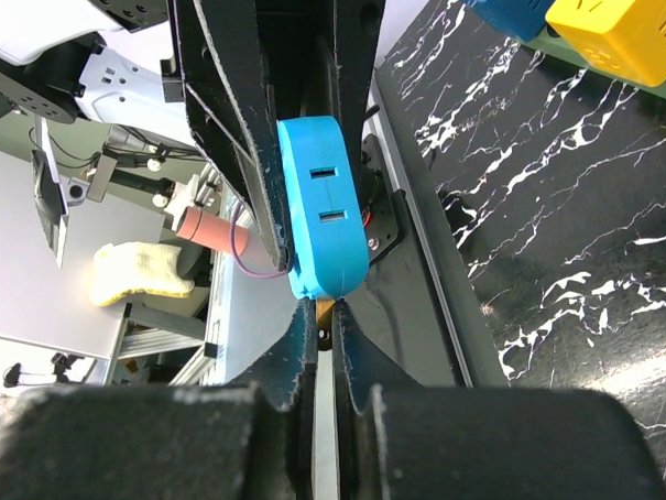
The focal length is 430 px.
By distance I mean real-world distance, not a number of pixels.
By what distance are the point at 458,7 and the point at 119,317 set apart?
7.175ft

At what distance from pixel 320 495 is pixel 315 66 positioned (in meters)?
0.138

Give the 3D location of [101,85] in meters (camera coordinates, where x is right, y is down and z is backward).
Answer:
(-0.224, -0.160, -0.414)

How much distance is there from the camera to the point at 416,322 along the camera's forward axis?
40.2 cm

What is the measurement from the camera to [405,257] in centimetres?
44.9

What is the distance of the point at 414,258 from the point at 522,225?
11.8 cm

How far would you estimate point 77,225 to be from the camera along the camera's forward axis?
2.298 meters

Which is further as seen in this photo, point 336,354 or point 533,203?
point 533,203

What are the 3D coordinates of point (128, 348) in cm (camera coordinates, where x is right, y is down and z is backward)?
(-107.9, 52.0, -225.4)

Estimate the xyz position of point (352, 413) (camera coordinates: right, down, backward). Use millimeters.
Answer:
(2, 16, -42)

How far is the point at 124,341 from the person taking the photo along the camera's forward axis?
2250 mm

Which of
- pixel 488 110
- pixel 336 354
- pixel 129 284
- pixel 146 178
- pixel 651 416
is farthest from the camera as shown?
pixel 129 284

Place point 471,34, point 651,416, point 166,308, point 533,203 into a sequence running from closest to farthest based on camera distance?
point 651,416
point 533,203
point 471,34
point 166,308

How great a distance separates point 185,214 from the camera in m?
0.848

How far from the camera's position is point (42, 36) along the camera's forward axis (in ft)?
1.078

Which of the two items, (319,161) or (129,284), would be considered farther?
(129,284)

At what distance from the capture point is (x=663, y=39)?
238 millimetres

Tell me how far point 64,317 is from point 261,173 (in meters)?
2.331

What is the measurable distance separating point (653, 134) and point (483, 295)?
0.160 meters

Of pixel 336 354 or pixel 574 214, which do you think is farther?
pixel 574 214

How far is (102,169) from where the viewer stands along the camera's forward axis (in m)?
0.826

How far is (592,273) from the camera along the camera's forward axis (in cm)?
28.4
